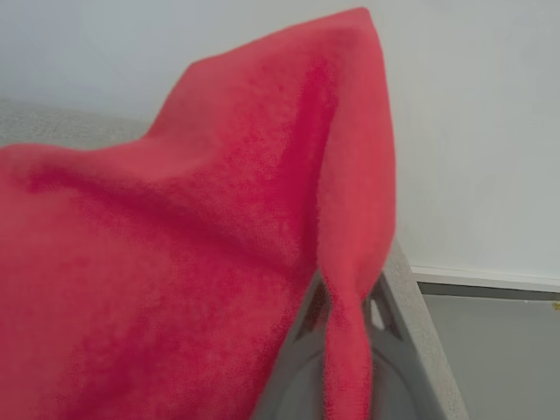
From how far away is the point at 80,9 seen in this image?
367 millimetres

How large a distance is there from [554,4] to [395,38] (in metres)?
0.153

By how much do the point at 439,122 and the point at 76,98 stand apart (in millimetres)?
340

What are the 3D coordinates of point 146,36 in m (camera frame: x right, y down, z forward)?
(-0.103, -0.137, 0.382)

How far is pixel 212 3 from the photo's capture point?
1.204 feet

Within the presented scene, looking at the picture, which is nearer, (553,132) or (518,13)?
(518,13)

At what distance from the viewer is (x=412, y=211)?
0.526 m

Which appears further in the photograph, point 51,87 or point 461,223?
point 461,223

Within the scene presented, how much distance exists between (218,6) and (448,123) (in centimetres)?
24.8

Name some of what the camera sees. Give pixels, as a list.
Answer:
- cloth (66, 336)

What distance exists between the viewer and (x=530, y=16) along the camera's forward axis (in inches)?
14.96

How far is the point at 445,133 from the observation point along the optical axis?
457 mm

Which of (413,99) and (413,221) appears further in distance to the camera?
(413,221)

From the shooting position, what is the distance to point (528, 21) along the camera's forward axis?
1.257 ft

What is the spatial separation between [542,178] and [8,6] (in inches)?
22.02

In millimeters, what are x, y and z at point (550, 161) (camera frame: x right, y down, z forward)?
(336, -65, 491)

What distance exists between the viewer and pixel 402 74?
1.343 ft

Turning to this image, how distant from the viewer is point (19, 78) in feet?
1.306
